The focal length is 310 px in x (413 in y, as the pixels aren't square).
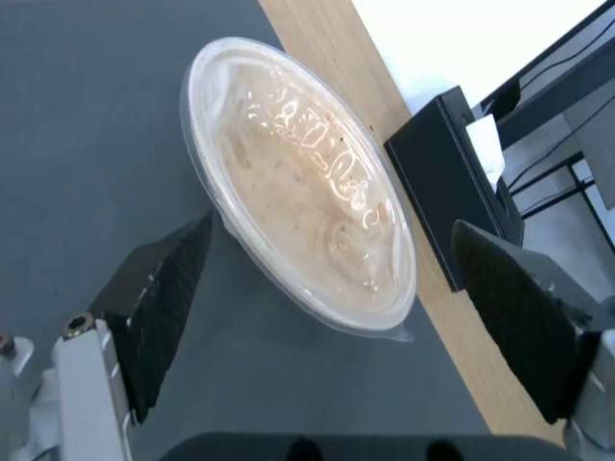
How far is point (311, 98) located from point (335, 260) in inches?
4.12

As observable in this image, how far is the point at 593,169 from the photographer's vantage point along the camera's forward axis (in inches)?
53.50

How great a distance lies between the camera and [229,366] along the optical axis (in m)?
0.218

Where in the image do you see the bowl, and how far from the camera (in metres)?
(301,192), 0.268 metres

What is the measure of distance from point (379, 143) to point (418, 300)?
17.7 cm

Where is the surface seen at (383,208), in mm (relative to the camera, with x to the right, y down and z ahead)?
(70, -14, 285)

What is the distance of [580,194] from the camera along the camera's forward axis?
214.0 centimetres

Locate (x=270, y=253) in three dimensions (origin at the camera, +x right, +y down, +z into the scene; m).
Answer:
(-0.021, 0.010, 0.180)

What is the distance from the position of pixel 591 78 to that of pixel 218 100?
0.668 meters

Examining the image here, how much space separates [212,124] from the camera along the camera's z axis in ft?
0.614

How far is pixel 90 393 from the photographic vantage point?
62mm

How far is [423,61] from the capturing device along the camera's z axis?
1.814 ft

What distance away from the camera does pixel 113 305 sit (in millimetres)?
79

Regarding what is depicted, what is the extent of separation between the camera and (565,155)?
211.7 centimetres

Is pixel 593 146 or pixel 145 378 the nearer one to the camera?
pixel 145 378

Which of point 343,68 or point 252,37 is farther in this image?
point 343,68

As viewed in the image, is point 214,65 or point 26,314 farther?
point 214,65

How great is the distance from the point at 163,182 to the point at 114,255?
0.053 m
